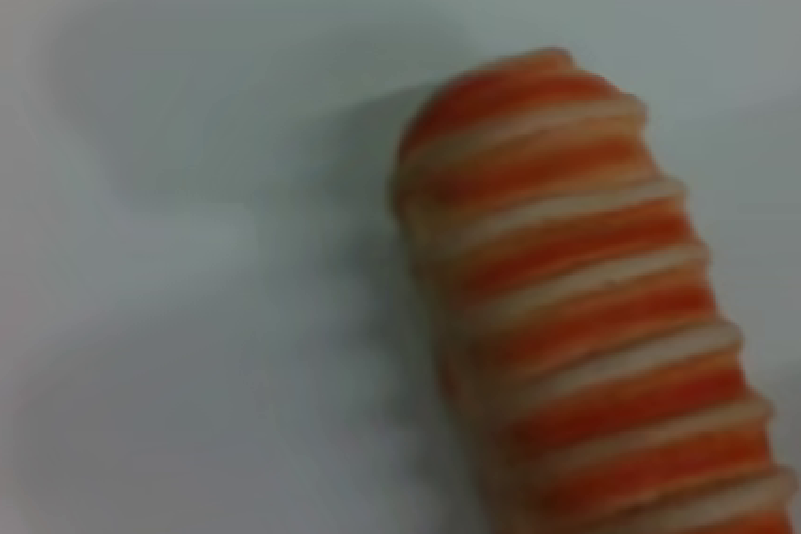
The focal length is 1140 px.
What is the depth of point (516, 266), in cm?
22.9
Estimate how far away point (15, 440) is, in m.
0.26
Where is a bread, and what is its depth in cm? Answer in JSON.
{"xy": [589, 348], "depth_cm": 22.4}
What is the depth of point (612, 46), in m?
0.30
